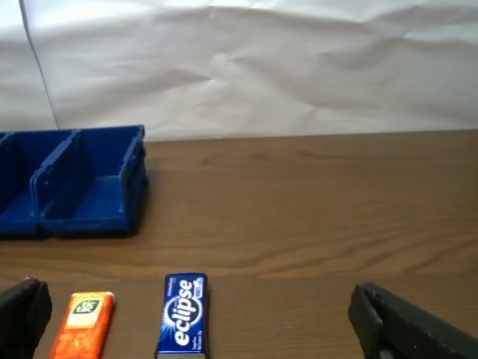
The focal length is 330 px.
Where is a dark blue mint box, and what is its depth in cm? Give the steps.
Location: (182, 343)
Endpoints: (162, 315), (207, 315)
Span in pixels = 207 - 162 = 45 px
Real span: about 3.6 cm
Depth = focal length * real span / span in pixels = 330 * 3.6 / 45 = 26.4 cm
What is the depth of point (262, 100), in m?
0.57
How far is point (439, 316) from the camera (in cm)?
27.4
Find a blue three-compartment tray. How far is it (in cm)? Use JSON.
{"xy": [12, 182], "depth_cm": 46.3}
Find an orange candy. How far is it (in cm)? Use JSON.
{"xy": [79, 344], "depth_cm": 25.0}
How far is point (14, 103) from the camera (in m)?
0.58
